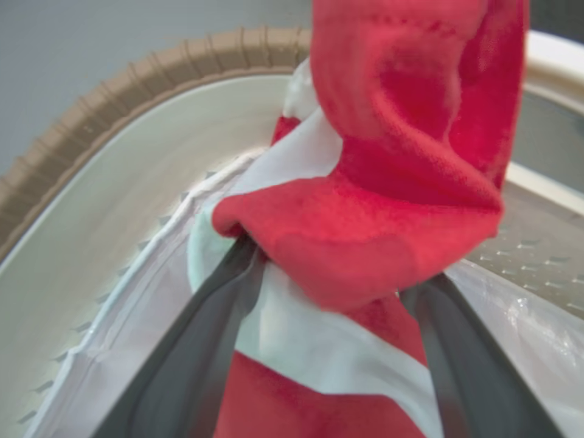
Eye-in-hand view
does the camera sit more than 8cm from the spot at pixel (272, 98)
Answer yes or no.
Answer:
Yes.
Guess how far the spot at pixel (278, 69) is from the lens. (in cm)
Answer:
9.7cm.
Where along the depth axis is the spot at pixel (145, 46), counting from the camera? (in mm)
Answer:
274mm.
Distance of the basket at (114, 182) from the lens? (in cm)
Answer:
11.4cm.
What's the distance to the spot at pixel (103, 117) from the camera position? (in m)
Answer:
0.099m.
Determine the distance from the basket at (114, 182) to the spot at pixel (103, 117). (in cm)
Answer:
2.5cm.
